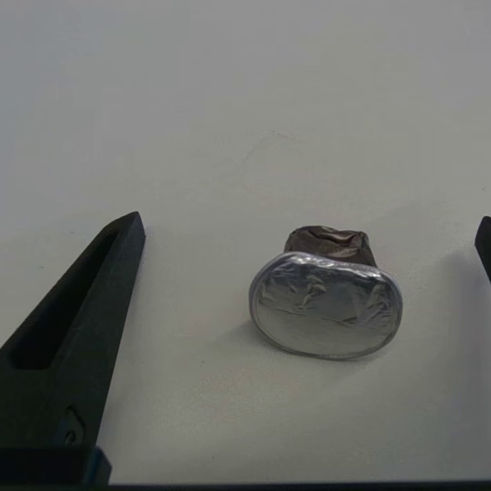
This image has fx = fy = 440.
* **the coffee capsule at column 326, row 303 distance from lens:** 102 mm
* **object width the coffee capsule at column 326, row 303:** 34 mm
